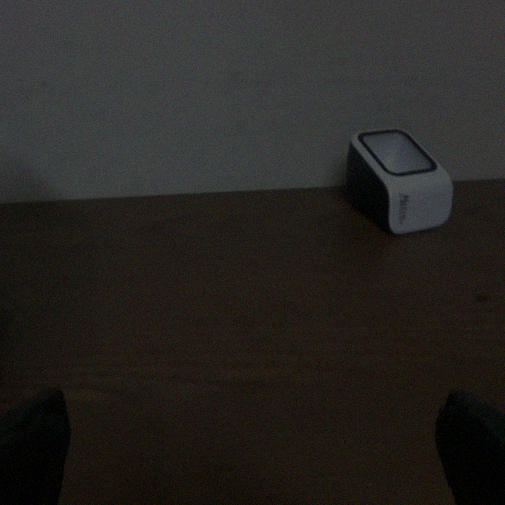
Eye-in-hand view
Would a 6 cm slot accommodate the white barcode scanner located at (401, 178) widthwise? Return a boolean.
false
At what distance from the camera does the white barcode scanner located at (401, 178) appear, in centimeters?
49.5 cm
